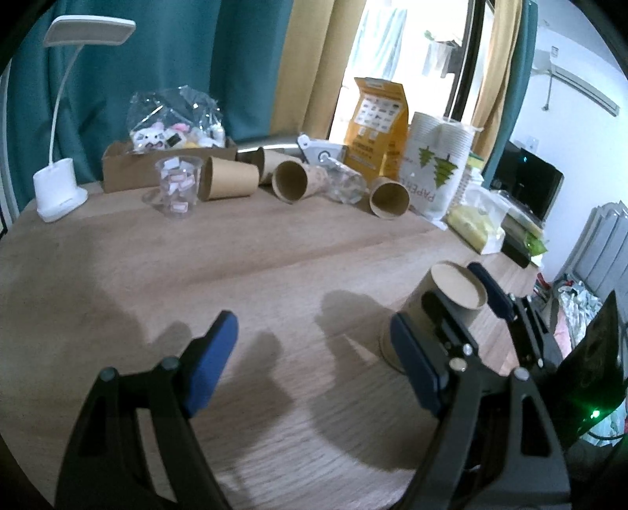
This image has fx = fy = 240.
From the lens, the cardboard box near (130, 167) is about 0.300 m away.
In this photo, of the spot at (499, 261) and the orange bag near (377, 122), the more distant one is the orange bag near (377, 122).
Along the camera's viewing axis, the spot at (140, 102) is 0.292 m out.
